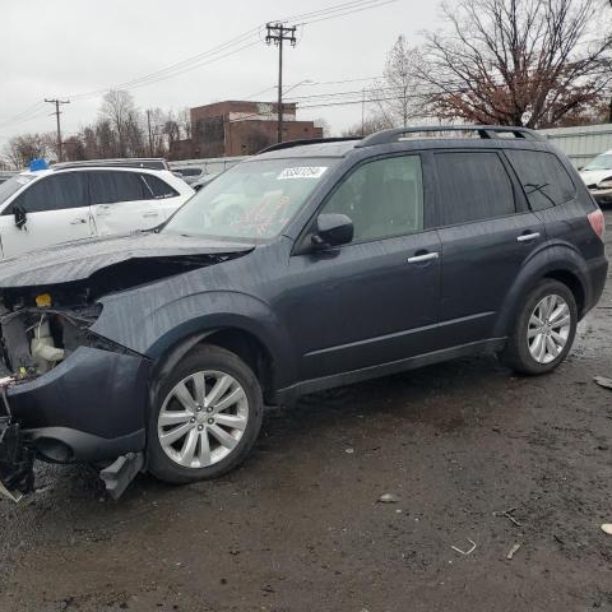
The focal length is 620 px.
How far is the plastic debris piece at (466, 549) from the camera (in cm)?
281.4
